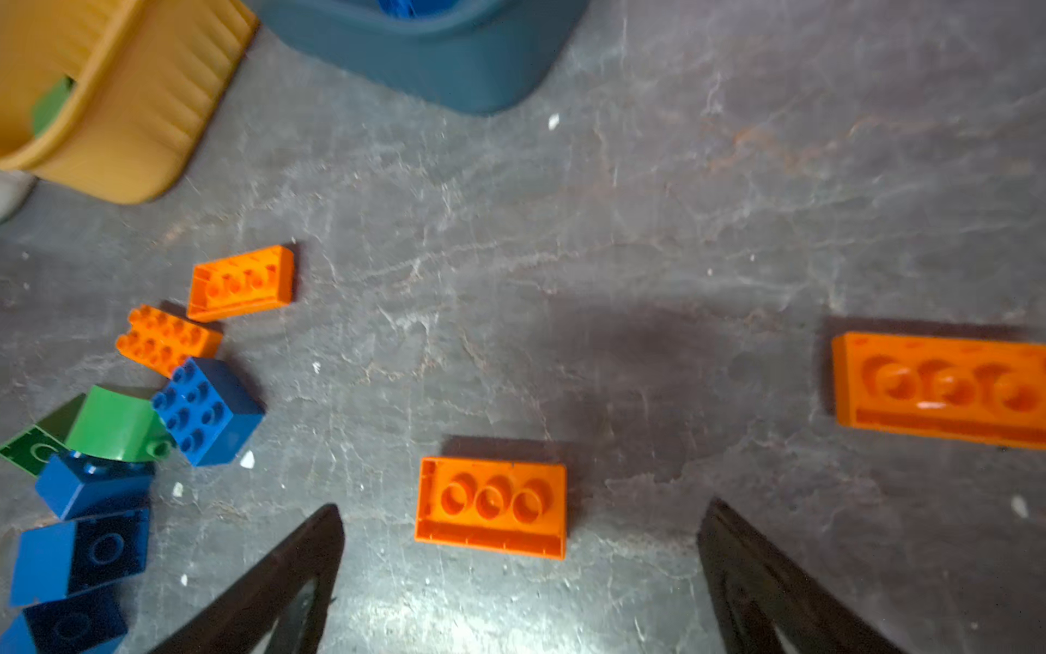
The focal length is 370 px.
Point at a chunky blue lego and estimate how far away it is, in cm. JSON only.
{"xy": [208, 412], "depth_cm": 19.0}
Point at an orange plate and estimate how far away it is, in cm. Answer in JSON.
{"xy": [488, 505], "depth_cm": 15.7}
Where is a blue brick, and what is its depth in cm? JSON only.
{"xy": [85, 484], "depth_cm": 18.6}
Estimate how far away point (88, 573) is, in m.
0.184
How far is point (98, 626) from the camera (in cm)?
19.0
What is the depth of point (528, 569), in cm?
15.6
